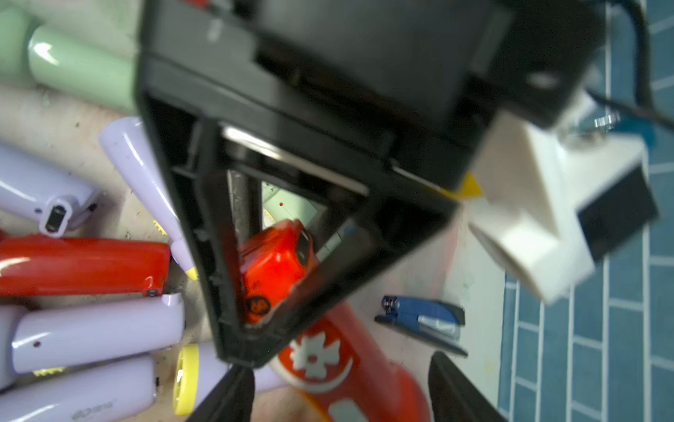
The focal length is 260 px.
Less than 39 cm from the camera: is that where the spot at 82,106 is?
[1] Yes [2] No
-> 1
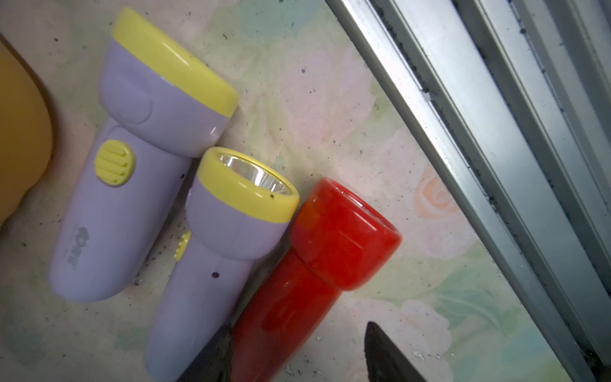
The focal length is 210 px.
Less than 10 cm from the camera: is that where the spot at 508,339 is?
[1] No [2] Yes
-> 1
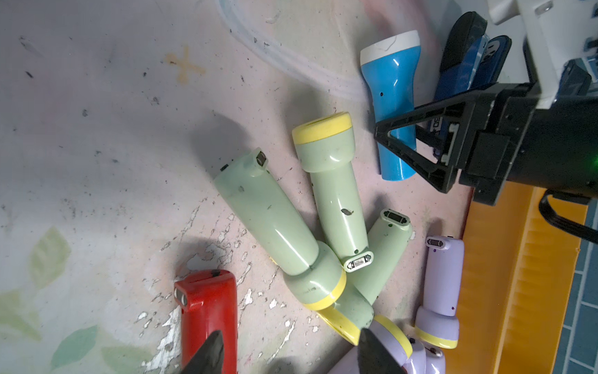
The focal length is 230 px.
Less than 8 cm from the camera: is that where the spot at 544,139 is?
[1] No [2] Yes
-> 1
